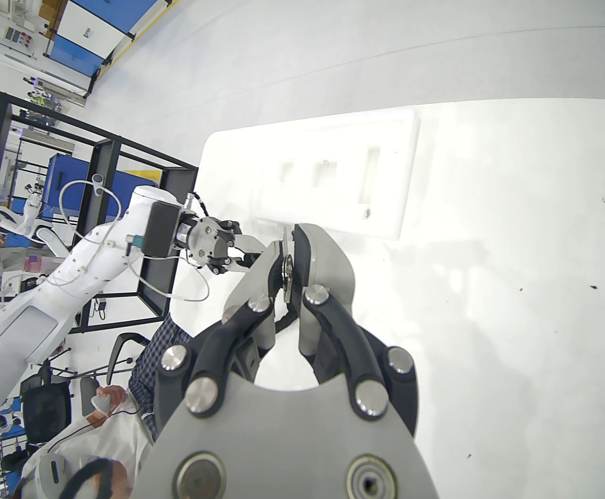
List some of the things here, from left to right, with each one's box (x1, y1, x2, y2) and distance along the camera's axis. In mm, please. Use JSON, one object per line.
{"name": "black metal frame", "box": [0, 93, 198, 334], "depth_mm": 1108}
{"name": "white foam tray", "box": [204, 107, 419, 240], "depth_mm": 387}

